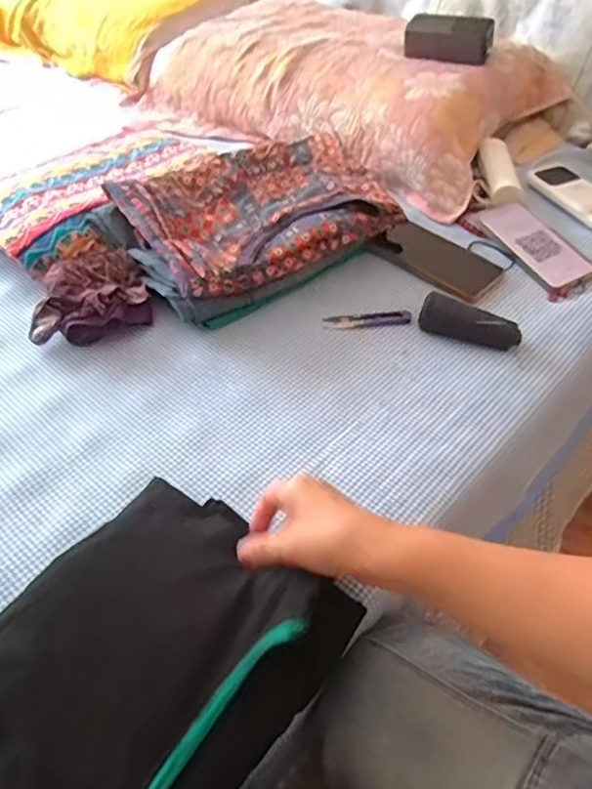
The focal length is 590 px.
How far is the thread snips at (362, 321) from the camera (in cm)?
68.9
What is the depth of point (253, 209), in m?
0.689
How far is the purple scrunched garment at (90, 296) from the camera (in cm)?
68.5
